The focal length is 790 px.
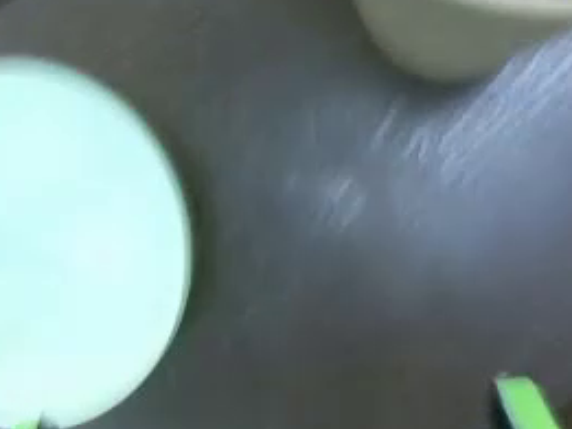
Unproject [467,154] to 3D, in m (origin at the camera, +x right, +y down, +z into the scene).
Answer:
(0.064, -0.021, 0.276)

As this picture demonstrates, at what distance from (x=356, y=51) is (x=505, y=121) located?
59 mm

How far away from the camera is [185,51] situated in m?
0.28

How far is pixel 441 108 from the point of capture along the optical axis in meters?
0.28

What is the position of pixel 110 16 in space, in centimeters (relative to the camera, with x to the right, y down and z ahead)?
(-6.3, -7.1, 27.6)

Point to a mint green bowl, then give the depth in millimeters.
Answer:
(23, 241), 260 millimeters

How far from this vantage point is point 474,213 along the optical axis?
0.28 metres

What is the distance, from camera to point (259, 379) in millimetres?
283

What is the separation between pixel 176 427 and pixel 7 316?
0.243 ft

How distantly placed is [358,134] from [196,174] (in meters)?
0.06

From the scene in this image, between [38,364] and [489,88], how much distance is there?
18.4 centimetres

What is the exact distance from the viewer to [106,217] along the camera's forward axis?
0.26 meters

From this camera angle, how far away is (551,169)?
27.6 cm

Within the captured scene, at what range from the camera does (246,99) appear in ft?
0.91

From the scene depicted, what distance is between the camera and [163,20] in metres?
0.28
